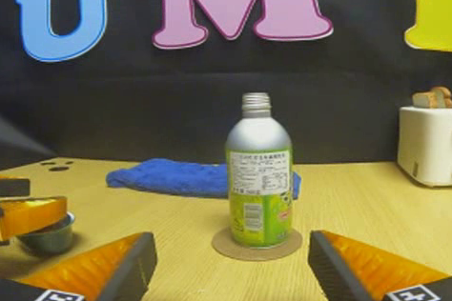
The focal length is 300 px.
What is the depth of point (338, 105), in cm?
59.6
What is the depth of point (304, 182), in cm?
53.3
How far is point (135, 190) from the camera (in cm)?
52.0
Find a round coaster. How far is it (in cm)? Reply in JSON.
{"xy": [229, 249], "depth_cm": 28.9}
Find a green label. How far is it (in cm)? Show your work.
Position in the image: (258, 170)
Endpoints: (229, 199), (292, 197)
Size in pixels = √((292 - 229)² + (199 - 197)²) = 63 px
Actual size ≈ 5.9 cm
Depth = focal length × actual size / size in pixels = 300 × 5.9 / 63 = 28.1 cm
